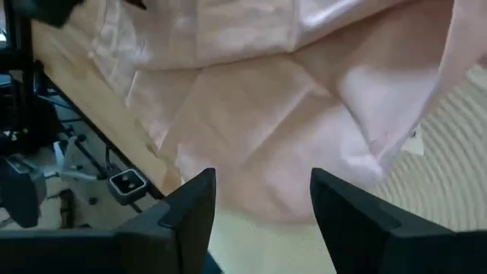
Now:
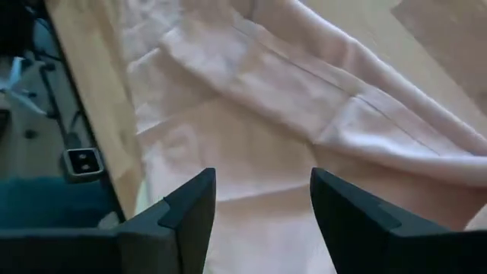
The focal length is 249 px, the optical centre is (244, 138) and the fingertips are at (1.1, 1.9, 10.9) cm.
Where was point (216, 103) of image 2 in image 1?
[202, 77]
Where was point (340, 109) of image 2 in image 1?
[295, 4]
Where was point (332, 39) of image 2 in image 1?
out of view
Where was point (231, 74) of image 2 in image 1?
[194, 45]
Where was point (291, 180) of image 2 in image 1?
[292, 97]
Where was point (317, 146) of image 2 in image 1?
[296, 52]
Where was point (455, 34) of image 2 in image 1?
out of view
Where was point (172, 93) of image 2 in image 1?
[167, 98]
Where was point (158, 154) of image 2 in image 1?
[183, 154]
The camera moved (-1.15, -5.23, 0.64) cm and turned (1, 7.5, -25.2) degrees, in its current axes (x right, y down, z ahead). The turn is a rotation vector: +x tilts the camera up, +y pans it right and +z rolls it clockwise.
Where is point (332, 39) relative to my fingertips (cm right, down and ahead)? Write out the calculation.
Same point in image 1: out of view, so can't triangulate
Estimated depth ≈ 22.5 cm
Right of the camera = (x − centre x) × depth ÷ focal length = (332 − 244) × 22.5 ÷ 249 = 8.0 cm
Down from the camera = (y − centre y) × depth ÷ focal length = (39 − 138) × 22.5 ÷ 249 = -8.9 cm
Offset = (right, down, depth) − fingertips = (8.0, -8.9, 22.5) − (1.1, 1.9, 10.9) = (6.9, -10.8, 11.6) cm
Between the fingers? no
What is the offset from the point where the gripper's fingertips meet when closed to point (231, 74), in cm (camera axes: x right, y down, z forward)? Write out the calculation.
Same point in image 1: (194, 45)
Lens distortion: small
Without the rotation = (194, 45) rotated by (-1, -7.5, 25.2) degrees = (206, 28)
Parallax in y = 28 − 74 = -46 px
Pixels from centre = 28 − 138 = -110 px
Depth = (focal length × move down − pixels from centre × move ahead) ÷ parallax = (249 × (-5.23) − (-110) × 0.64) ÷ (-46) = (-1302.27 − (-70.4)) ÷ (-46) = -1231.87 ÷ (-46) = 26.8 cm
Right of the camera = (x − centre x) × depth ÷ focal length = (231 − 244) × 26.8 ÷ 249 = -1.4 cm
Down from the camera = (y − centre y) × depth ÷ focal length = (74 − 138) × 26.8 ÷ 249 = -6.9 cm
Offset = (right, down, depth) − fingertips = (-1.4, -6.9, 26.8) − (1.1, 1.9, 10.9) = (-2.5, -8.8, 15.9) cm
Between the fingers? no
